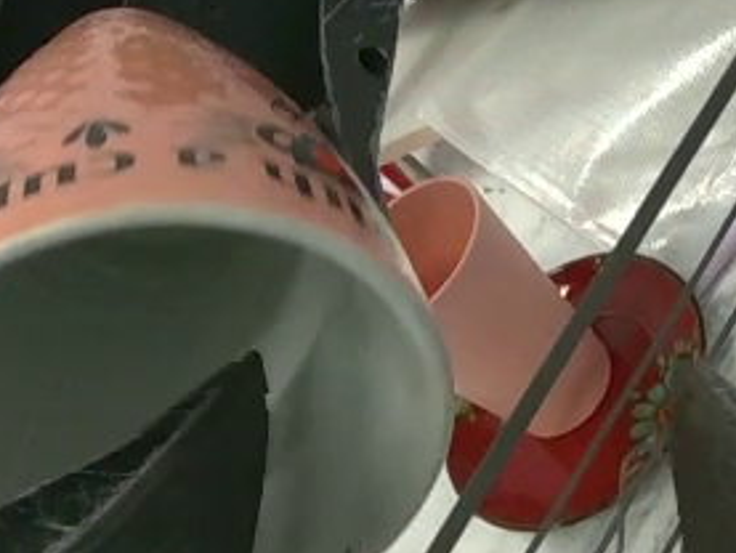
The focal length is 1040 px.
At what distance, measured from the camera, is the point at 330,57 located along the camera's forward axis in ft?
0.70

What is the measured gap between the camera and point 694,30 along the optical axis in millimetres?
541

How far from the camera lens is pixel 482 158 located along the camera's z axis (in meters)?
0.63

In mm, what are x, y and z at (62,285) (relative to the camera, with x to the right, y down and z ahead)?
(-45, 1, 161)

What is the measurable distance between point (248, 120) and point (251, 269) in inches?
1.61

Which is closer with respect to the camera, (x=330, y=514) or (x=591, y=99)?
(x=330, y=514)

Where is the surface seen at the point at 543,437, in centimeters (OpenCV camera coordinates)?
(9.0, 8.2, 52.7)

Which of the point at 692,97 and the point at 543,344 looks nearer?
the point at 543,344

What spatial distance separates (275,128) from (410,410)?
3.9cm

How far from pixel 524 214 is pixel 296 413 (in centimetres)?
51.9

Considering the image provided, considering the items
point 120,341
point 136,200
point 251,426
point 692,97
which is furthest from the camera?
point 692,97

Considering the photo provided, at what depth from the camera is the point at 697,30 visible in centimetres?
53.9

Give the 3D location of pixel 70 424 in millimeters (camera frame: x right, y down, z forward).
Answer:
(-43, 21, 157)

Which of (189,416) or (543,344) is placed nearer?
(189,416)

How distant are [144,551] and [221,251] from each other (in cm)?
7.4

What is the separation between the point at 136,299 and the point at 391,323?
58mm

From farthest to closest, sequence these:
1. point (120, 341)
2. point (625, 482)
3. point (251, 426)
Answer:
1. point (625, 482)
2. point (120, 341)
3. point (251, 426)

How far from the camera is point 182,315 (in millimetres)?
168

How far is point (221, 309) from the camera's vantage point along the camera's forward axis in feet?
0.55

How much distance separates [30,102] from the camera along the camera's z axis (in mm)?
134

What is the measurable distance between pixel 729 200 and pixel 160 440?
0.47m

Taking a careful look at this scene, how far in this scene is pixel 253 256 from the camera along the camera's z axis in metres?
0.16

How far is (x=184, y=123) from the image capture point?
122 mm
